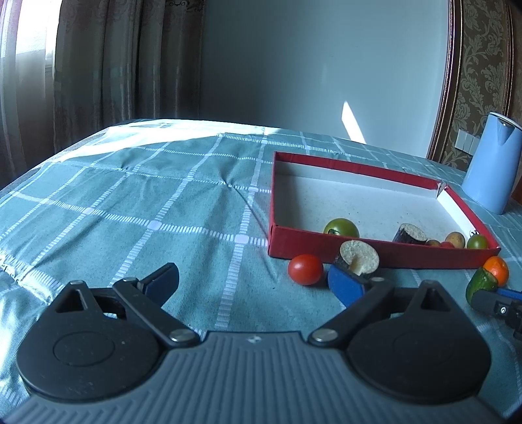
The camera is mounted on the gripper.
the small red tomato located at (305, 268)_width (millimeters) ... 27
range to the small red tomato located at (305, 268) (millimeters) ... 172
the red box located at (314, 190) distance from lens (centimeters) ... 32
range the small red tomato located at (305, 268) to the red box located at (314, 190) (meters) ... 0.17
